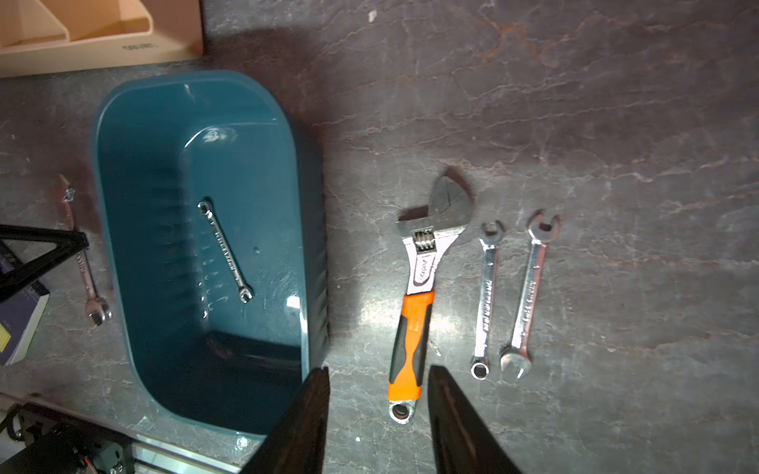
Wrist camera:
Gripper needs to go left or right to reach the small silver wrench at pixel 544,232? right
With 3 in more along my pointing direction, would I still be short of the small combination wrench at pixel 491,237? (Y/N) Y
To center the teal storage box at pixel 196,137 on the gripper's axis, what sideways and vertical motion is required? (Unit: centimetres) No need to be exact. 17 cm left and 5 cm up
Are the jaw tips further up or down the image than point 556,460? up
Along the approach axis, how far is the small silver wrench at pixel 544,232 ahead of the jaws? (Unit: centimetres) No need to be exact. 11 cm
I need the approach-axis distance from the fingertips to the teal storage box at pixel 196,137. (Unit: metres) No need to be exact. 0.19 m
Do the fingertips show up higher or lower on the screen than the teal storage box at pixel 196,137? lower
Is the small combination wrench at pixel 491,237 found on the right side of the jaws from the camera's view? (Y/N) Y
